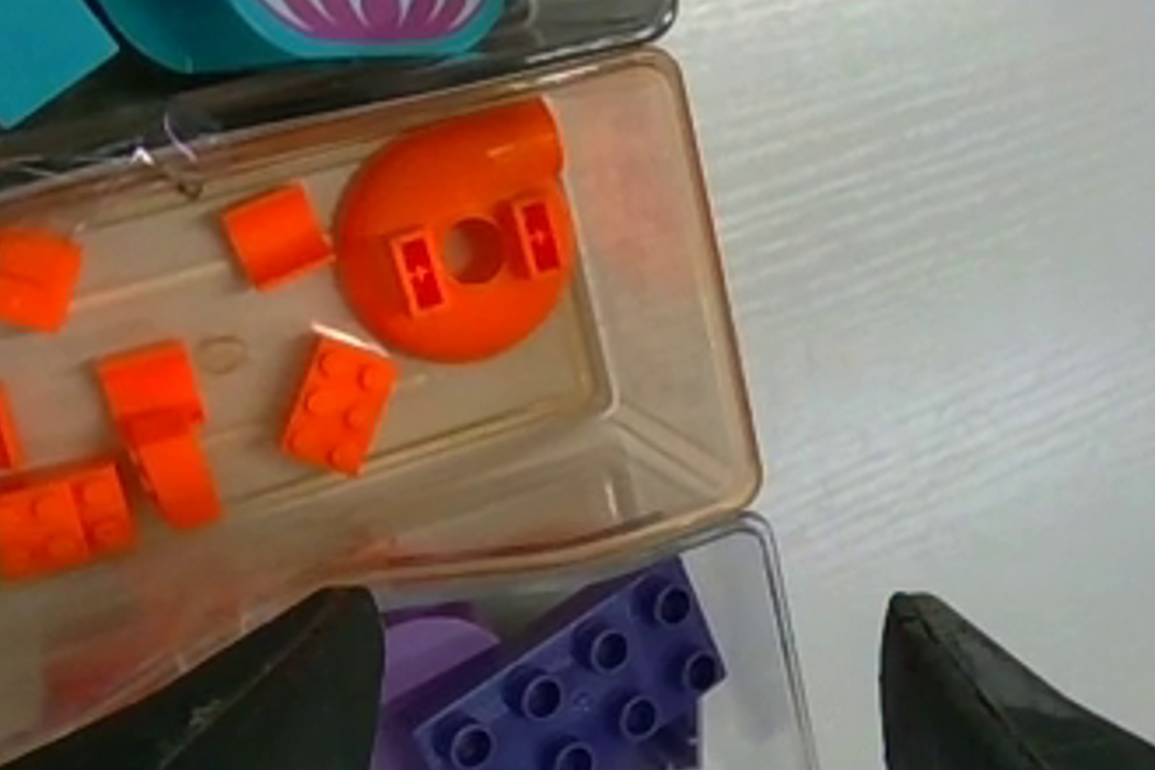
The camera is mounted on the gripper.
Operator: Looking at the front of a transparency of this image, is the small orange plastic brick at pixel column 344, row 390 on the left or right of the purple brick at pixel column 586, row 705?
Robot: left
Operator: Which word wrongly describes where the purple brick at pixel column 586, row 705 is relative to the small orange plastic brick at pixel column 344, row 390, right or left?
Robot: left
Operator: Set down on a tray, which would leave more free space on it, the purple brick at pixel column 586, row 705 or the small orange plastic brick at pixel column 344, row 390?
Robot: the small orange plastic brick
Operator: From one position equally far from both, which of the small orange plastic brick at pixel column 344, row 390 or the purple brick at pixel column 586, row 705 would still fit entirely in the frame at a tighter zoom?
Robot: the small orange plastic brick
